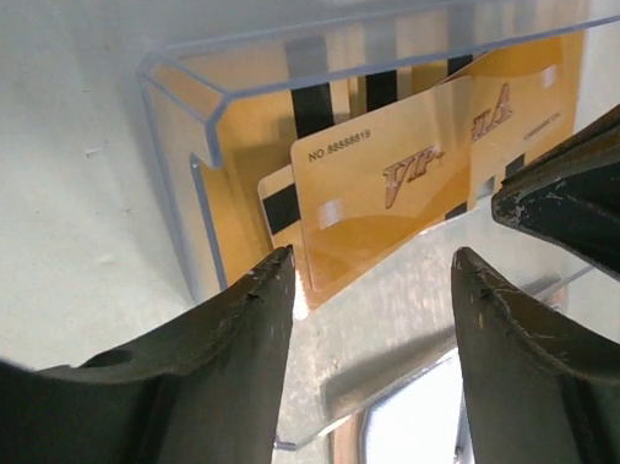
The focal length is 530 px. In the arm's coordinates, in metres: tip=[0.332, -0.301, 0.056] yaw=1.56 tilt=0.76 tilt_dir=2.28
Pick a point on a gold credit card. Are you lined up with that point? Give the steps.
Gold credit card: at (380, 167)
Going straight down, the gripper lands at: (326, 225)
Gap right in the image ≈ 0.023 m
Gap up in the image ≈ 0.013 m
Image right, in the arm's axes = (cos(yaw), sin(yaw)) = (cos(1.56), sin(1.56)) = (0.011, 1.000)
Image up, in the arm's axes = (-sin(yaw), cos(yaw)) = (-1.000, 0.011)
Move = gap right * image right + gap up * image up = 0.023 * (0.011, 1.000) + 0.013 * (-1.000, 0.011) = (-0.013, 0.023) m
Target = tip + move = (0.332, -0.301) + (-0.013, 0.023) = (0.319, -0.278) m
Length of the move = sqrt((-0.013)^2 + 0.023^2) = 0.026 m
Lined up (within 0.02 m)? 0.026 >= 0.02, so no
